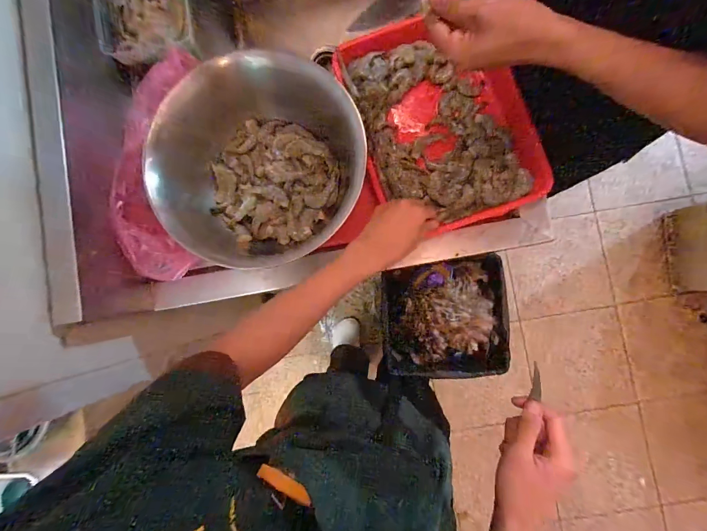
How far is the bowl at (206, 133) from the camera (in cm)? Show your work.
Edges: (142, 158), (366, 158)
True size: about 36.5 cm
Apparent size = 366 - 142 = 224 px
Focal length: about 320 px
Depth = focal length * true size / apparent size = 320 * 36.5 / 224 = 52.1 cm
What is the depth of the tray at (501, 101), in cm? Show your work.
Edges: (348, 40), (348, 241)
True size: about 33.6 cm
Apparent size = 241 - 40 = 201 px
Depth = focal length * true size / apparent size = 320 * 33.6 / 201 = 53.5 cm
